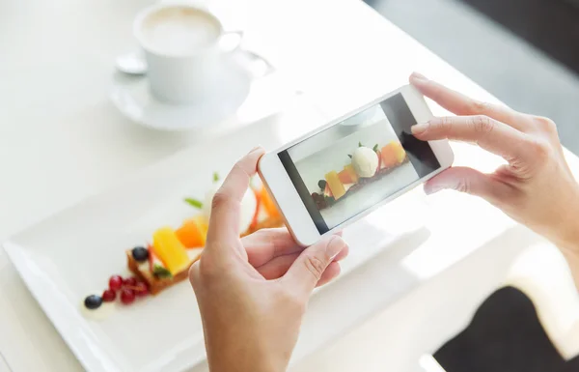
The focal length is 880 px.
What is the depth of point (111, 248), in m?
0.67
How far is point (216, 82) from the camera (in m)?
0.77
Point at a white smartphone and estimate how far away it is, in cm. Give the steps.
Position in the image: (352, 164)
Edges: (277, 205), (431, 116)
Apparent size = √((431 - 277)² + (205 - 116)²) = 178 px
Actual size ≈ 12.9 cm
Depth = focal length · actual size / apparent size = 880 · 12.9 / 178 = 63.8 cm
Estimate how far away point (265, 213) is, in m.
0.70
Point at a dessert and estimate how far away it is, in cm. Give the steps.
Position in the image: (180, 247)
Edges: (86, 307), (267, 193)
Apparent size = √((267 - 86)² + (307 - 193)²) = 214 px
Actual size ≈ 16.3 cm
Depth = focal length · actual size / apparent size = 880 · 16.3 / 214 = 67.0 cm
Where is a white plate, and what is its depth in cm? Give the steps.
Position in the image: (207, 107)
Edges: (115, 105), (294, 94)
Apparent size = √((294 - 115)² + (105 - 94)²) = 179 px
Actual size ≈ 15.7 cm
Depth = focal length · actual size / apparent size = 880 · 15.7 / 179 = 77.2 cm
